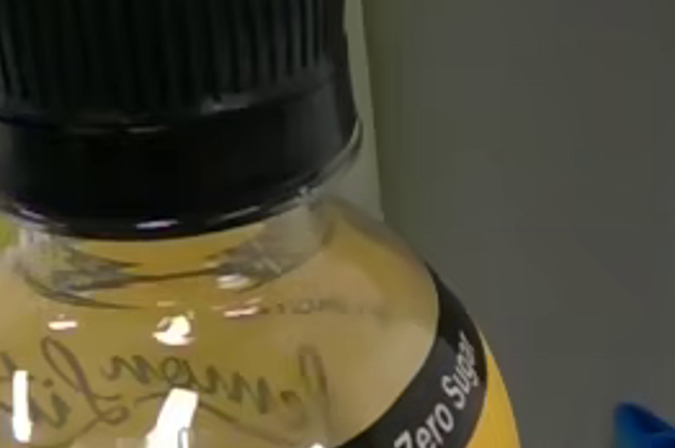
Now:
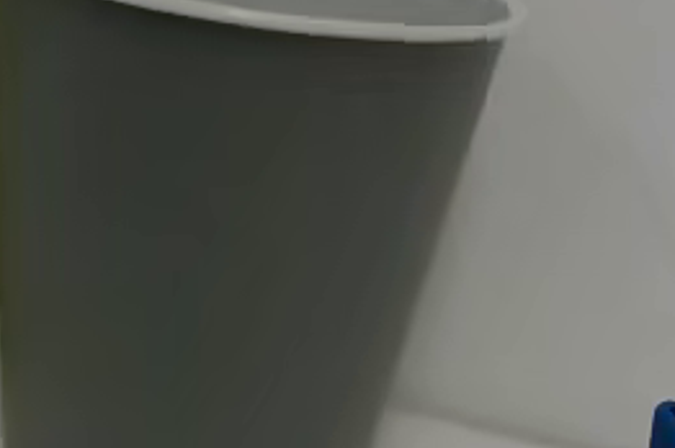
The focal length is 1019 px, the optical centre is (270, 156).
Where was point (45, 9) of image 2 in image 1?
out of view
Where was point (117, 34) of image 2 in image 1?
out of view
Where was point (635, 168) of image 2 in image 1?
out of view
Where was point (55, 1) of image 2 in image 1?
out of view
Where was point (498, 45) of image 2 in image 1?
out of view
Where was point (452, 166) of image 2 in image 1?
out of view
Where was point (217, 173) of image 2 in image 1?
out of view
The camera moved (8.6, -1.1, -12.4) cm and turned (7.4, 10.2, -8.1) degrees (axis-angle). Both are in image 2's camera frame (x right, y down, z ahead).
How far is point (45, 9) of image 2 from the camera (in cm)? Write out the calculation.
Match in image 1: out of view, so can't triangulate
Depth ≈ 31.5 cm
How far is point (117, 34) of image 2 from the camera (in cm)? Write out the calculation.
Match in image 1: out of view, so can't triangulate
Depth ≈ 30.4 cm
